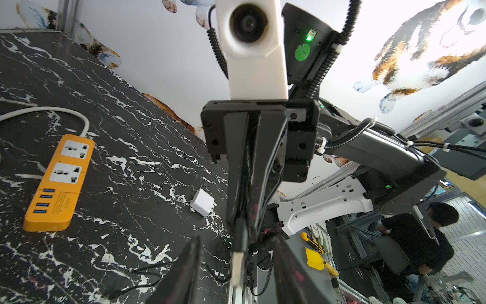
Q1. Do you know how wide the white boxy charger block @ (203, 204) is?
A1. I'd say 6.0 cm.

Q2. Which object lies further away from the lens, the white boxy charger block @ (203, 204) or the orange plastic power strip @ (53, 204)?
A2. That would be the white boxy charger block.

